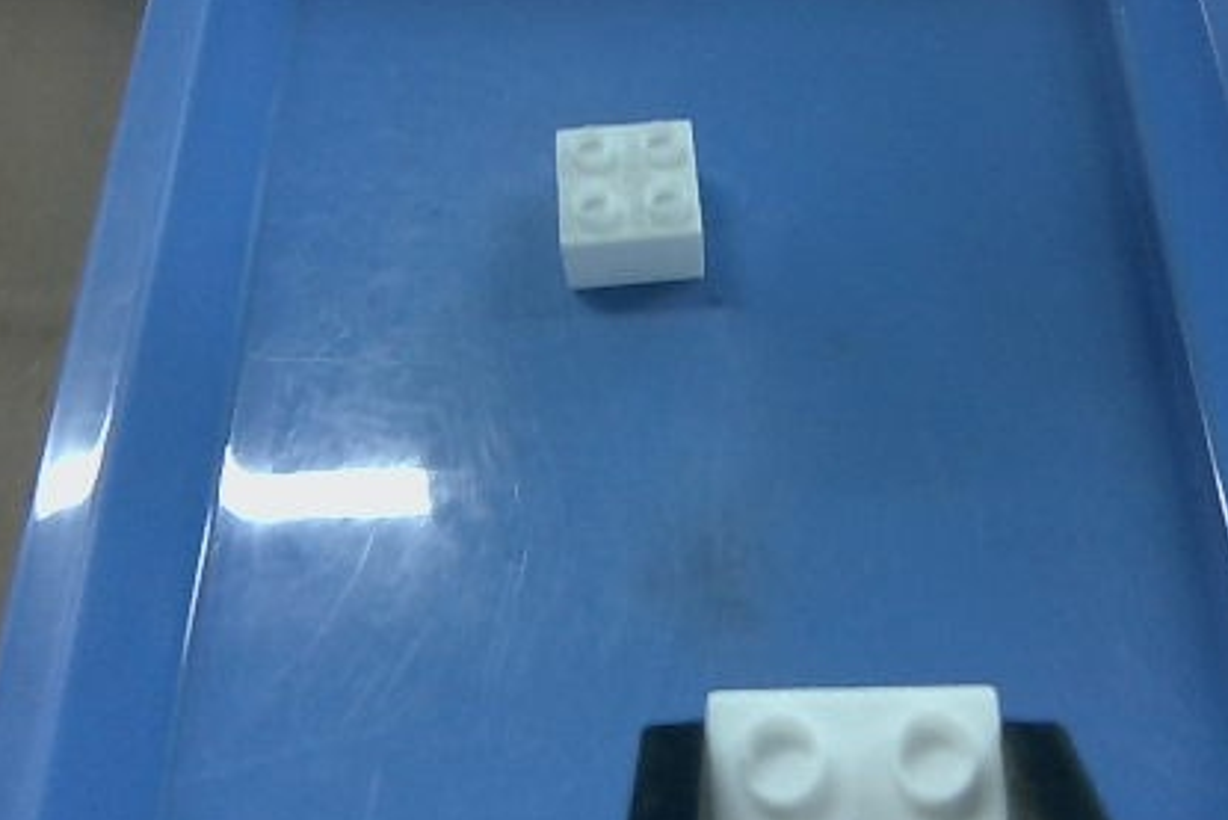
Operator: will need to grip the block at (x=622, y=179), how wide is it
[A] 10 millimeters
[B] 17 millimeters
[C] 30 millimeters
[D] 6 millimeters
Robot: [C]
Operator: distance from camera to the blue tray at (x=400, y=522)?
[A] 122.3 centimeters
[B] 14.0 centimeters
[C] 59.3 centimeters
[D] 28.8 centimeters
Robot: [D]
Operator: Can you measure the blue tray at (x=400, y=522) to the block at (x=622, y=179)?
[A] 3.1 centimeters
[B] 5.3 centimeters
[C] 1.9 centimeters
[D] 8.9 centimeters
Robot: [D]
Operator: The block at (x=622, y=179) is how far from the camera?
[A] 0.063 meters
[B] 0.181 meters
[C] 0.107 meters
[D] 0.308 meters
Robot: [D]
